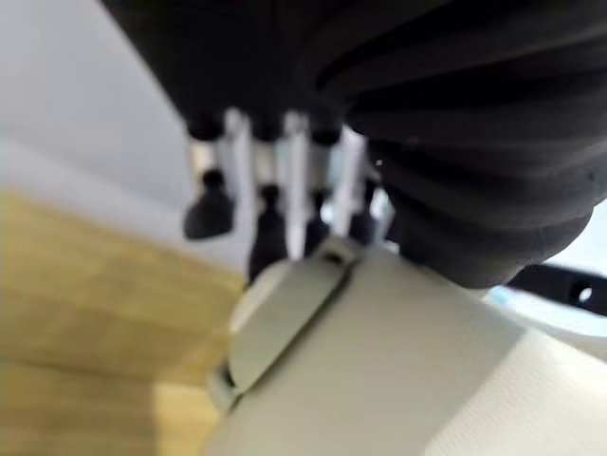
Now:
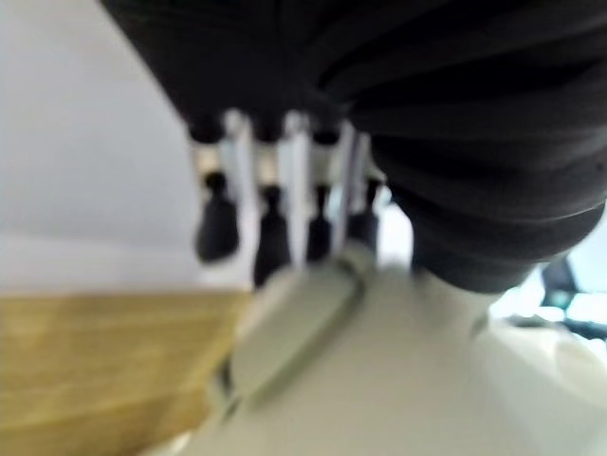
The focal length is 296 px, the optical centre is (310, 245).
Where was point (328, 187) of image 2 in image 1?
moved
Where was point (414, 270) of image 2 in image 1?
on the gripper
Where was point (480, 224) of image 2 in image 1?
on the gripper
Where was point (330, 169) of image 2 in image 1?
moved
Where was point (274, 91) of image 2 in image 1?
on the gripper
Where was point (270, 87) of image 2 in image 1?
on the gripper
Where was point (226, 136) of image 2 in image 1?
on the gripper
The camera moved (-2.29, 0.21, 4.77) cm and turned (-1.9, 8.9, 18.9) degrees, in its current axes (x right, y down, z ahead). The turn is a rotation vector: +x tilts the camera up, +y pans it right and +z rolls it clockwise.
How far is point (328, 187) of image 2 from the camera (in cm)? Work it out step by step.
Match in image 1: it moved, so can't triangulate
Depth ≈ 12.0 cm
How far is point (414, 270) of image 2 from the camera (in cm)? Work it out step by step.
Match in image 1: it moves with the camera, so can't triangulate
Depth ≈ 9.5 cm
